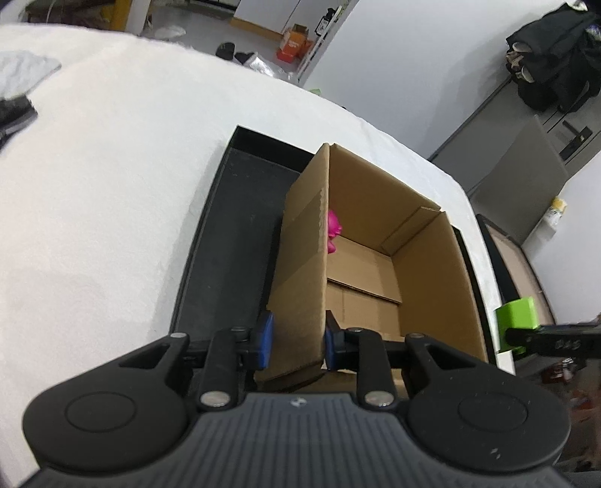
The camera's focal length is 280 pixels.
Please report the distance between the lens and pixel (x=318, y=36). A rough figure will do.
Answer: 134cm
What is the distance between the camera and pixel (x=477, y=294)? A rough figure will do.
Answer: 37cm
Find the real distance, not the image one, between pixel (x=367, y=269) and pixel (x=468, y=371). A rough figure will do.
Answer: 23cm
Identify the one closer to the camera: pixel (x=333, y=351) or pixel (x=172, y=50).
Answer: Pixel (x=333, y=351)
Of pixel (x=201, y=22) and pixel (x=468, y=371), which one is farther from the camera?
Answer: Pixel (x=201, y=22)
